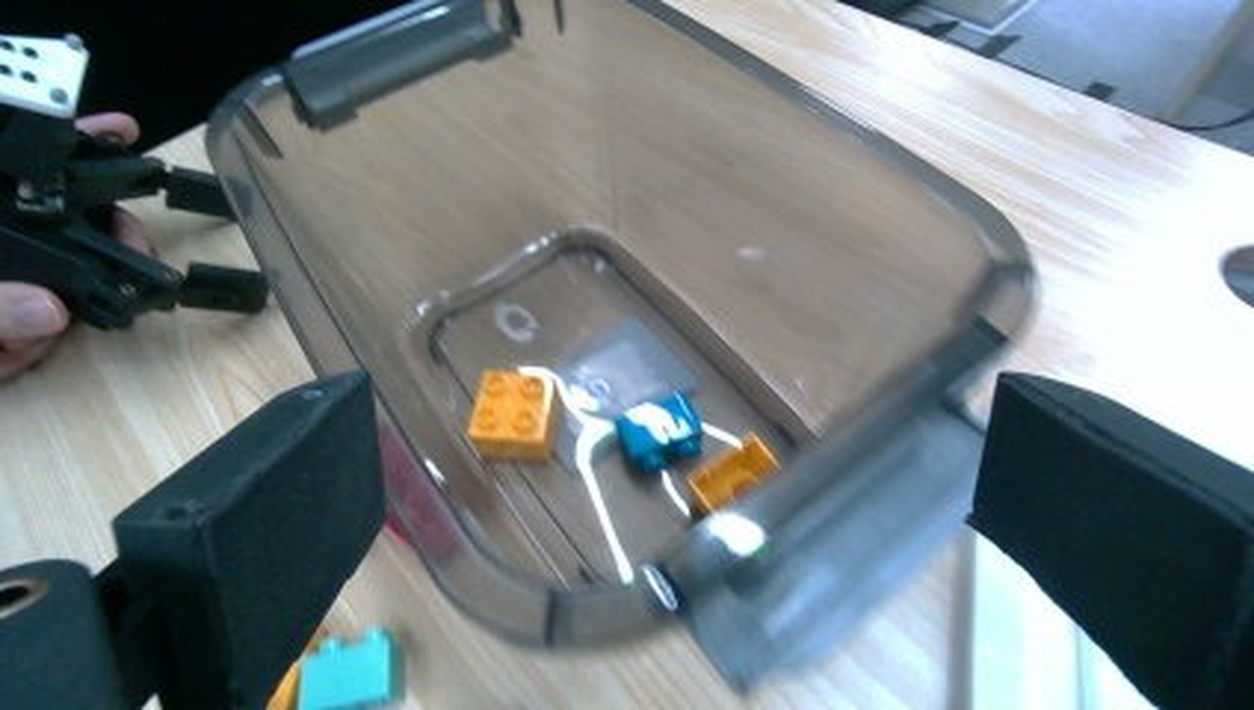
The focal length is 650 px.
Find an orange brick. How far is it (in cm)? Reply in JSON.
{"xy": [510, 427], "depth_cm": 26.2}
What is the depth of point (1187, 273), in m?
0.31
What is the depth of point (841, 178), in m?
0.20
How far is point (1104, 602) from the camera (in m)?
0.07
